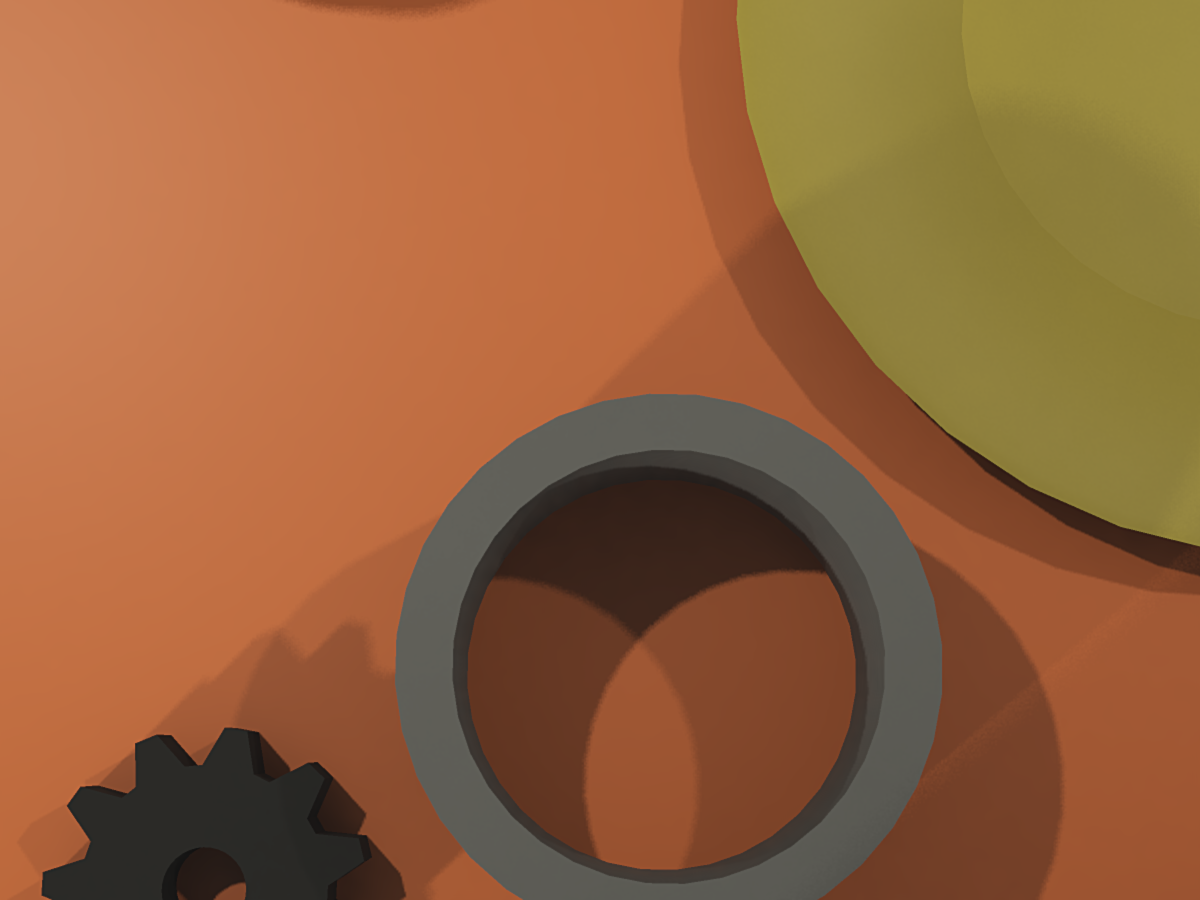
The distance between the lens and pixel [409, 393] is 472 mm.
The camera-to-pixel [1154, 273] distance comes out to 471 mm.
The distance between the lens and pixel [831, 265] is 459 mm.
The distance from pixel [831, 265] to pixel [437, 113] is 86 mm.
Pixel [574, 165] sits 478 mm from the camera.
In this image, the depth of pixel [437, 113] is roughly 479 mm.
